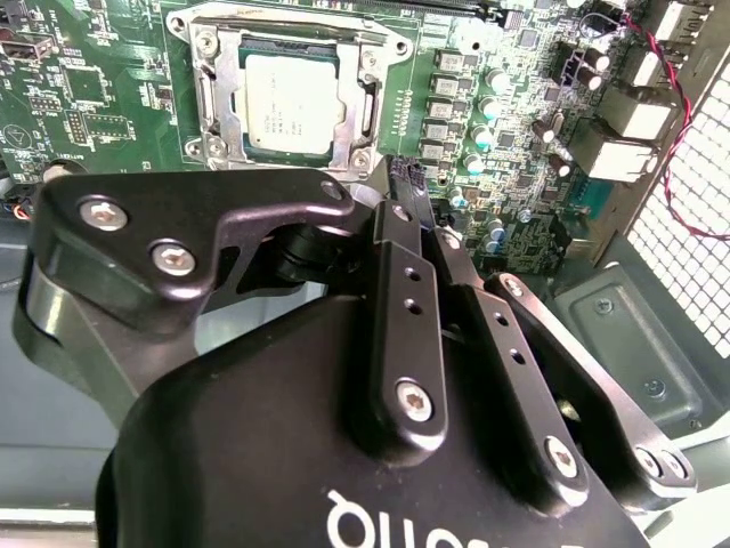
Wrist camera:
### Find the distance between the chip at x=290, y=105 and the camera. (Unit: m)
0.201 metres

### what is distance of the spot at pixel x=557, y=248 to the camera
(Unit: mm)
255 millimetres

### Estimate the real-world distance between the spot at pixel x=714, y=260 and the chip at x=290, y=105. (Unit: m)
0.180 metres

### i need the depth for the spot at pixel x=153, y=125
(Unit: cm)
21.4 centimetres

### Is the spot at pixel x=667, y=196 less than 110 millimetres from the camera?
Nope

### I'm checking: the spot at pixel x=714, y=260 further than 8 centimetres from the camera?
Yep

